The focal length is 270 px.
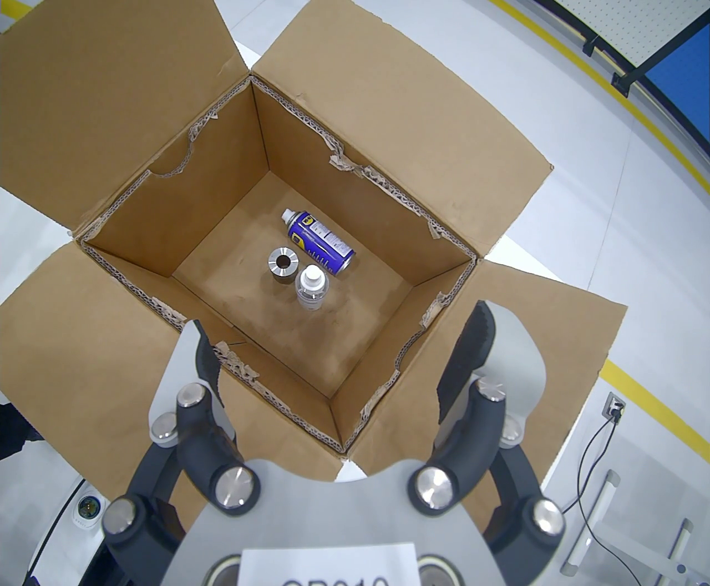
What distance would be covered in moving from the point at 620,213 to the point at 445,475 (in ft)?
6.459

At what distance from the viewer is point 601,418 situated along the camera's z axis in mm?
1116

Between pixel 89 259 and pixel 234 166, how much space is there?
0.633 feet

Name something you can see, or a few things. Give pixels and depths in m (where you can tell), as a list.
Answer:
- small clear bottle (312, 287)
- metal ring (283, 262)
- blue spray can (318, 240): 0.362 m

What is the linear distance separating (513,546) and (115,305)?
0.902 ft

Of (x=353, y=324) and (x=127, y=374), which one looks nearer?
(x=127, y=374)

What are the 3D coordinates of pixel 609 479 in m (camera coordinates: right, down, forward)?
(1.140, 0.819, 1.064)

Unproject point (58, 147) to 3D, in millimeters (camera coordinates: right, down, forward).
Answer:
(-217, -108, 184)

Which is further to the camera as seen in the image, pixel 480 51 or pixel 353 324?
pixel 480 51

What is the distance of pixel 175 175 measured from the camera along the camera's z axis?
0.271 metres

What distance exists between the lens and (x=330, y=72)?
26.0 cm

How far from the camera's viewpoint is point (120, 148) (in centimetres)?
21.7

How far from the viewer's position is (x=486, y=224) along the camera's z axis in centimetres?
26.9

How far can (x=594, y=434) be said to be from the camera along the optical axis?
43.24 inches

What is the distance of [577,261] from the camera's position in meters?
1.229

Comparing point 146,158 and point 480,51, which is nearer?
point 146,158

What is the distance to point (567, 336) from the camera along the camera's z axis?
203 millimetres

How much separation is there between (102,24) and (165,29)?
0.145 ft
